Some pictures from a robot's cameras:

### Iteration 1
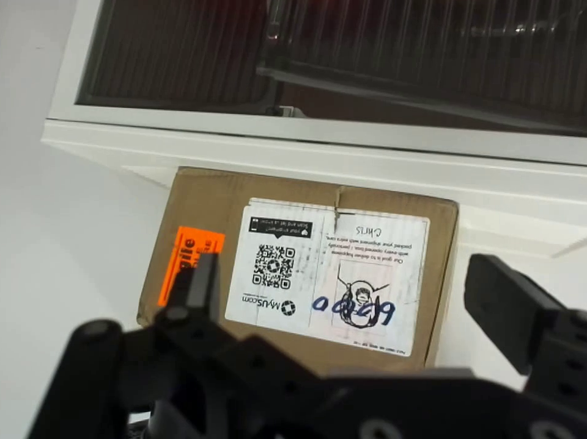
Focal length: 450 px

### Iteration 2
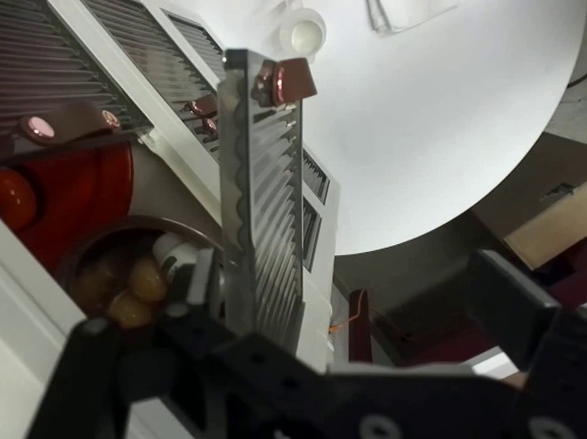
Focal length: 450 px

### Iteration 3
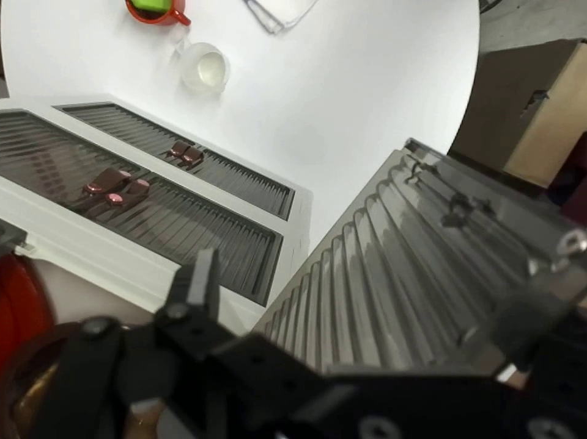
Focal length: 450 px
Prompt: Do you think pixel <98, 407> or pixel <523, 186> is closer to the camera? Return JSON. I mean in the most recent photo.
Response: {"result": "pixel <98, 407>"}

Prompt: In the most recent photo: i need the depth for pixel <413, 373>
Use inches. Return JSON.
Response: {"result_in": 4.0}

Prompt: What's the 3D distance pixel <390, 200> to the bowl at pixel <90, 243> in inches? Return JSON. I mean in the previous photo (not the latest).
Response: {"result_in": 27.8}

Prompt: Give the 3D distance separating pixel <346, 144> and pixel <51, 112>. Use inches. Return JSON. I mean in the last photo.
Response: {"result_in": 20.8}

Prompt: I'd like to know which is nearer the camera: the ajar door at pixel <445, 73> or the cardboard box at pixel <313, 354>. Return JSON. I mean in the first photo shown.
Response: {"result": "ajar door"}

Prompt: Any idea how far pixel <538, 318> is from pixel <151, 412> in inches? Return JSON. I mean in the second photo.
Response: {"result_in": 5.5}

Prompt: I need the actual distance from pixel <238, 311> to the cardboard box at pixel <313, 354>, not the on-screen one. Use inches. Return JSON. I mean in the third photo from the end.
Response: {"result_in": 2.8}

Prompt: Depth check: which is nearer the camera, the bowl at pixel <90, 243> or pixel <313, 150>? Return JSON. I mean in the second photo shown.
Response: {"result": "bowl at pixel <90, 243>"}

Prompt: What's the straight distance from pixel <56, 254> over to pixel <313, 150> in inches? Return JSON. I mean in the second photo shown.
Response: {"result_in": 25.0}

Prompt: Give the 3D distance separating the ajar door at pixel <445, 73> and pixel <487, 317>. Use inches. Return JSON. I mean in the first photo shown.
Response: {"result_in": 7.4}

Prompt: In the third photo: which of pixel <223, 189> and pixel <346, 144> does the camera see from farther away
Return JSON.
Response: {"result": "pixel <346, 144>"}

